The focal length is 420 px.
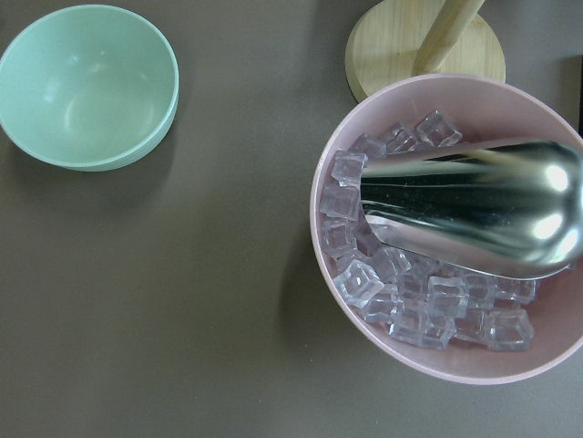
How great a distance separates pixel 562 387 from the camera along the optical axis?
13.21 inches

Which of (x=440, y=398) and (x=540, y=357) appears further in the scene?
(x=440, y=398)

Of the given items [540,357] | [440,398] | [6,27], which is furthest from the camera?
[6,27]

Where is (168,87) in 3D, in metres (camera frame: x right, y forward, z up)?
(-0.099, 0.334, 0.103)

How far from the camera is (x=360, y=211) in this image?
0.286 meters

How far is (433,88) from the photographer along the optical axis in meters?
0.295

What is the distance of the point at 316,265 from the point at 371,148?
0.348 feet

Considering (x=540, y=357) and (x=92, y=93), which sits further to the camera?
(x=92, y=93)

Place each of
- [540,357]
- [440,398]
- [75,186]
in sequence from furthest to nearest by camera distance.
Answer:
[75,186]
[440,398]
[540,357]

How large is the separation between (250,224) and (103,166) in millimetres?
120

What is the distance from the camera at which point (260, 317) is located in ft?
1.096

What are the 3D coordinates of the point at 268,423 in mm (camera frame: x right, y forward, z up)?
(-18, 316, -155)

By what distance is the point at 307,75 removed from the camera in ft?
1.268

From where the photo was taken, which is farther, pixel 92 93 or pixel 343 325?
pixel 92 93

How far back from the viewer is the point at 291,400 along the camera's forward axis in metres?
0.321

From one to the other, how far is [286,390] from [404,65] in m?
0.297

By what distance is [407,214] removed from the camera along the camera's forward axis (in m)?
0.267

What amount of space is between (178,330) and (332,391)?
0.129 meters

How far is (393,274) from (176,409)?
0.624 feet

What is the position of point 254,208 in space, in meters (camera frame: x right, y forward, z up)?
(-0.032, 0.354, 0.008)

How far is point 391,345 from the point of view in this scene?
265 mm

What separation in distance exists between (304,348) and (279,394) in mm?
39

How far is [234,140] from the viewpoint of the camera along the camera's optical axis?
367 millimetres
